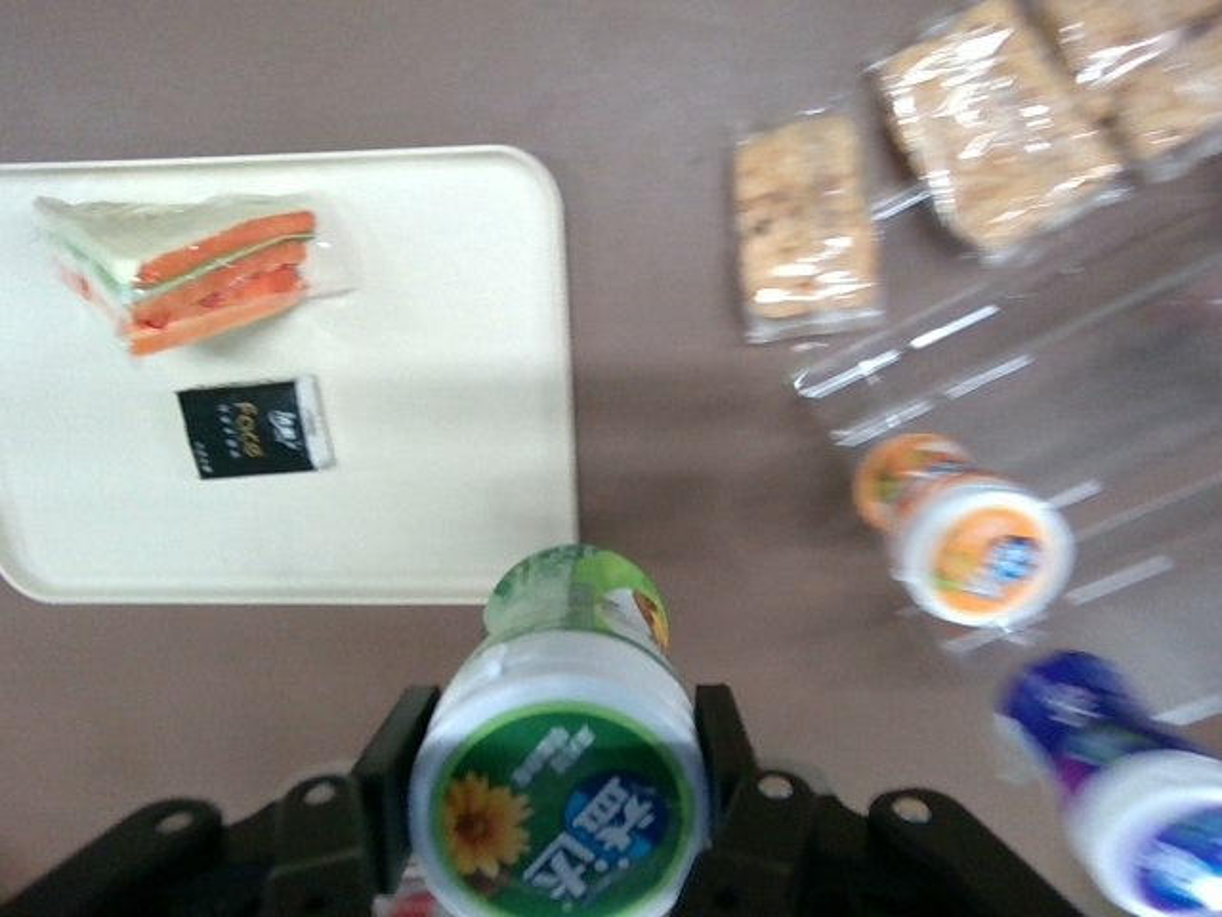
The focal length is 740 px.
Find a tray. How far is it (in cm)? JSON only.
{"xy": [440, 362], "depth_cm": 42.9}
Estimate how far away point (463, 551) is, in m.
0.46
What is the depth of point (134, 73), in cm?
39.3
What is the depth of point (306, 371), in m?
0.43
